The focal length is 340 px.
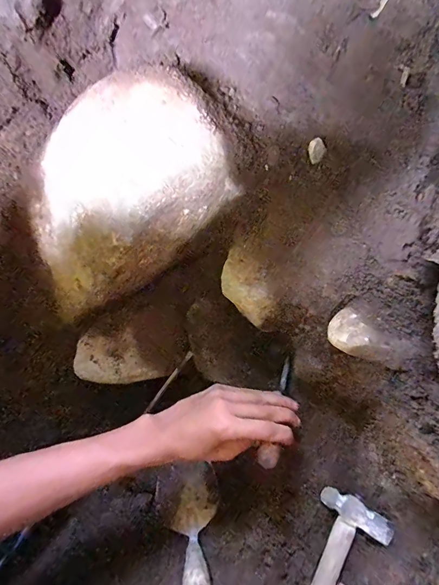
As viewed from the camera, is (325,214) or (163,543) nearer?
(325,214)

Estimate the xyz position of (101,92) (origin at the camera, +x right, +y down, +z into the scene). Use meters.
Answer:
(-0.138, -0.232, 0.396)

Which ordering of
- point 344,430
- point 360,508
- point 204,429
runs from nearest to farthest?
point 204,429, point 360,508, point 344,430

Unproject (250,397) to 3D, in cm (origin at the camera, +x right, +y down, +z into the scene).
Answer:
(3.4, 11.5, 37.4)

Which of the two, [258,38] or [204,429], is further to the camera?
[258,38]

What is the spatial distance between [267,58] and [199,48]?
9.2cm

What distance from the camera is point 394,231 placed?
0.358 m

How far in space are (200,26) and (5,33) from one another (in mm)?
226

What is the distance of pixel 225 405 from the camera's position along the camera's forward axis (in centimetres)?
34.5

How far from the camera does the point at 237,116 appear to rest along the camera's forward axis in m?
0.439

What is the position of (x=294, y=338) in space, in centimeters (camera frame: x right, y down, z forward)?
(9.4, 5.8, 42.6)

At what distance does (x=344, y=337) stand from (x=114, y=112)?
1.152 ft

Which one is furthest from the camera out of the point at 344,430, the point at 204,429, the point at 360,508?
the point at 344,430

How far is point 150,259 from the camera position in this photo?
0.465 metres

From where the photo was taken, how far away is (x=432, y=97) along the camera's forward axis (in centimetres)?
31.1

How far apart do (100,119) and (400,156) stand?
1.070ft

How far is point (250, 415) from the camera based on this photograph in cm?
34.7

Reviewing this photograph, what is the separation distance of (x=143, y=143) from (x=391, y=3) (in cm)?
27.2

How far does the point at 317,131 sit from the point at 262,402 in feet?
1.154

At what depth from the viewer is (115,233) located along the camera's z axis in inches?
15.70

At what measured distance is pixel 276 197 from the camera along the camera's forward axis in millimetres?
442

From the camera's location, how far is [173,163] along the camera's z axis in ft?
1.199

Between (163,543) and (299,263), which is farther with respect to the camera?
(163,543)
